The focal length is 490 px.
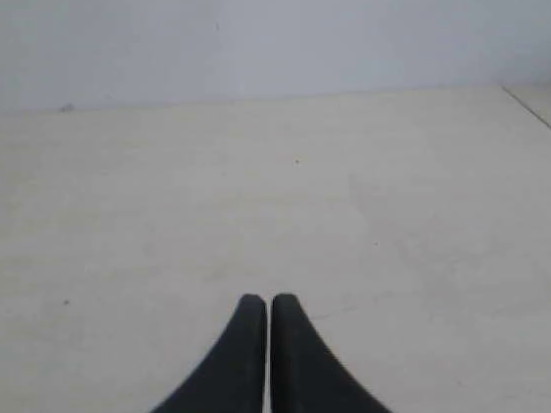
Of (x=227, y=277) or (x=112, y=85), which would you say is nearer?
(x=227, y=277)

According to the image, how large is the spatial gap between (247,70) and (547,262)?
410 mm

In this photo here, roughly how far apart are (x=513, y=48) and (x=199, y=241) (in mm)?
496

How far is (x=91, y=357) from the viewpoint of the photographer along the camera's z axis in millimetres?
316

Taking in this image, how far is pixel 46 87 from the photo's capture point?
62.8cm

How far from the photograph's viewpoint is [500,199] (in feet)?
1.467

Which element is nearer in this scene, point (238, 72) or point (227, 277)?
point (227, 277)

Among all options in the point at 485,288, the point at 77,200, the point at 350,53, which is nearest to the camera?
the point at 485,288

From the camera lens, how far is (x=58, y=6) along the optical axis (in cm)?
56.7

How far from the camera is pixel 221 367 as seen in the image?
0.083 m

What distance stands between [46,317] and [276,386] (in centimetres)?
30.1

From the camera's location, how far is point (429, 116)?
1.963 feet

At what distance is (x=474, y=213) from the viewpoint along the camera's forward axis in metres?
0.430

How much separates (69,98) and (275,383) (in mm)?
629

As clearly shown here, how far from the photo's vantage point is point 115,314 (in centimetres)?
34.5

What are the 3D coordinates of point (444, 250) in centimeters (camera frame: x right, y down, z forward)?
(13.4, 3.5, 39.1)

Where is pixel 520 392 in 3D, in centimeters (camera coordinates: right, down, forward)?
(14.0, 10.6, 28.6)

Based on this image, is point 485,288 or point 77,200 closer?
point 485,288

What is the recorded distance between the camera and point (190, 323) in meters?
0.336

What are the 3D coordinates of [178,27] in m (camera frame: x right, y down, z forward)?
(-0.116, -0.216, 0.589)

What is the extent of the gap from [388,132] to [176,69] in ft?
0.903

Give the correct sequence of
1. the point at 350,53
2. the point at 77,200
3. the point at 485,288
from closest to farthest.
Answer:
the point at 485,288
the point at 77,200
the point at 350,53

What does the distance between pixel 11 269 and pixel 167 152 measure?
20.7cm
